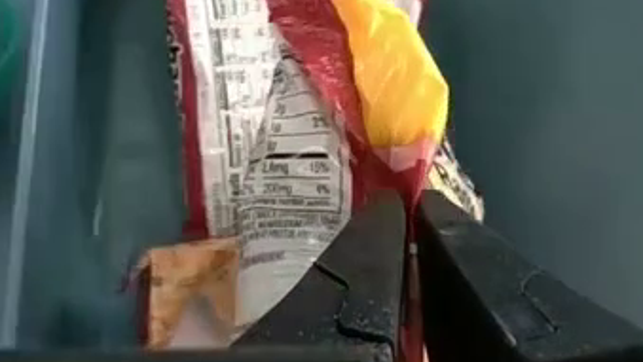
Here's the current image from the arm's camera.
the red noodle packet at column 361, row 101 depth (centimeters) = 10.8
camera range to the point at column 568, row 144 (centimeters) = 22.3
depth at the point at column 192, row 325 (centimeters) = 19.3
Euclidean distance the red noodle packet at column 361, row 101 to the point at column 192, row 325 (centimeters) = 11.2
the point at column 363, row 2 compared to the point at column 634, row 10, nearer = point at column 363, row 2
